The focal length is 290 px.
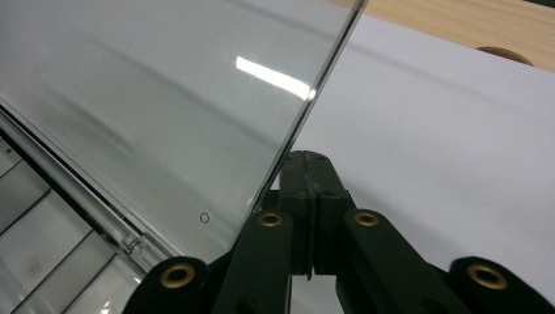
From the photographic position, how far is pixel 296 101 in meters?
0.170

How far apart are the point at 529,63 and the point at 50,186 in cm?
31.2

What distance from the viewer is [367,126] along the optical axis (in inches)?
6.21

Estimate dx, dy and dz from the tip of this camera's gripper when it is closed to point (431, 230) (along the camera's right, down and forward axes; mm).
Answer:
(61, 27, 16)

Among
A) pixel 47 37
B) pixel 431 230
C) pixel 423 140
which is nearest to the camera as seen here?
pixel 431 230

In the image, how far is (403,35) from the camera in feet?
0.615

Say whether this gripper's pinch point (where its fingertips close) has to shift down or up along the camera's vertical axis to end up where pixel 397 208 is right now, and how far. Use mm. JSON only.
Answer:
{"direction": "down", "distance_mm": 18}

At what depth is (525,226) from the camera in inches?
4.95

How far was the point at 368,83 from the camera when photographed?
17.2 cm

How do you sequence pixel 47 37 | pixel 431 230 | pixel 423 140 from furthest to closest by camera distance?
pixel 47 37 → pixel 423 140 → pixel 431 230

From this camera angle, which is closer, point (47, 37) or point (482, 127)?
point (482, 127)

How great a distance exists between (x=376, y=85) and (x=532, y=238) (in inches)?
4.14

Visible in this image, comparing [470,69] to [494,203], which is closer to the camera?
[494,203]

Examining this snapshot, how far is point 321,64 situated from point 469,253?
0.129 meters

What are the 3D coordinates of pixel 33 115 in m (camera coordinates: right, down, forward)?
(-0.161, -0.027, 0.186)

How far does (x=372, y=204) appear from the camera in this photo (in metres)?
0.137

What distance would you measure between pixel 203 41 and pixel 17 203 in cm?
14.7

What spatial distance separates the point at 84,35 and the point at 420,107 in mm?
246

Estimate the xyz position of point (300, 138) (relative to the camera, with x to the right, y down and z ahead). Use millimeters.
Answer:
(13, -10, 158)

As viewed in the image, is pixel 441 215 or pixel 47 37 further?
pixel 47 37

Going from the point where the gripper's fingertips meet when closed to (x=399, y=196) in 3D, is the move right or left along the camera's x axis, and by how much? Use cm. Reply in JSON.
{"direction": "right", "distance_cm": 5.1}

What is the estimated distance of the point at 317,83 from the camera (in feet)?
0.574

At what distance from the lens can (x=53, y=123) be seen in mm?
181

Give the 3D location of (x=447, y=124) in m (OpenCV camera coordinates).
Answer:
(0.092, -0.017, 0.153)

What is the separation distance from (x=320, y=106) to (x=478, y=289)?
0.423 feet

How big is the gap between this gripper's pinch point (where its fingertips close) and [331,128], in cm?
5.6

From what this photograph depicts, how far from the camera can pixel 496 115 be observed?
0.153 m
